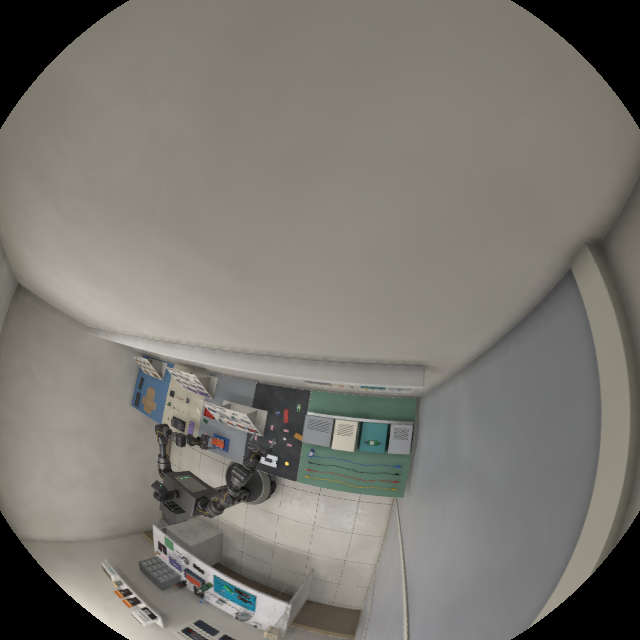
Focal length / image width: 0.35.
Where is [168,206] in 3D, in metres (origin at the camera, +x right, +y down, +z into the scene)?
(-0.157, -0.117, 0.174)

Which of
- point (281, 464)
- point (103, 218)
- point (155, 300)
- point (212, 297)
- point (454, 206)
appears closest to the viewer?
point (454, 206)

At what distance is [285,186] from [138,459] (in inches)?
134.95

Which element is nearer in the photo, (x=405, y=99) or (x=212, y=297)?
(x=405, y=99)

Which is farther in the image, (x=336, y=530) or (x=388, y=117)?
(x=336, y=530)

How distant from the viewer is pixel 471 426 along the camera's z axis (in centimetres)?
42.7

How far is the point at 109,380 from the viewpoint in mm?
1667

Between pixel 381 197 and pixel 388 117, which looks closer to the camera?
pixel 388 117

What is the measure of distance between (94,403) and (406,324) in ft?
9.657

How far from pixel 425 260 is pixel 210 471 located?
310.1cm

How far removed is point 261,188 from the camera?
157 mm

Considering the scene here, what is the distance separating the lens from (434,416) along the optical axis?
84.0 cm

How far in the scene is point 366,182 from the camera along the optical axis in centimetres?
14.2

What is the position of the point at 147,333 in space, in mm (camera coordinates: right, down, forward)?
(-801, 63, 828)

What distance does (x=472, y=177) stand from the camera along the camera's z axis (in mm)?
112

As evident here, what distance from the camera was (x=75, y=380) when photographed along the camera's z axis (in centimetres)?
124.1

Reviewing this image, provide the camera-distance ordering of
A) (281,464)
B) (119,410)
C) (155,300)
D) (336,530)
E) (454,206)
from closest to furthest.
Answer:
(454,206) < (155,300) < (281,464) < (336,530) < (119,410)

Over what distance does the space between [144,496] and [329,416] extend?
3.064m

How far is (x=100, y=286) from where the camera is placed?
397mm

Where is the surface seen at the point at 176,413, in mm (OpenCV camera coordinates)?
(-1344, 876, 1679)

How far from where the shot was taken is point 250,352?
0.728 metres

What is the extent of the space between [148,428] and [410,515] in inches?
119.71

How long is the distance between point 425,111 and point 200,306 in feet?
1.518
